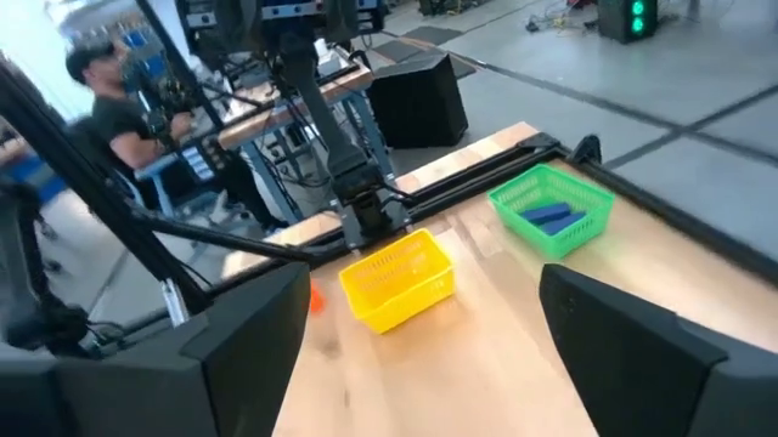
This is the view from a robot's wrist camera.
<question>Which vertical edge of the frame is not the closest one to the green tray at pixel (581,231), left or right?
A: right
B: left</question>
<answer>B</answer>
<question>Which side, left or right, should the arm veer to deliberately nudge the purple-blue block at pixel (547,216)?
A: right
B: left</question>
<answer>A</answer>
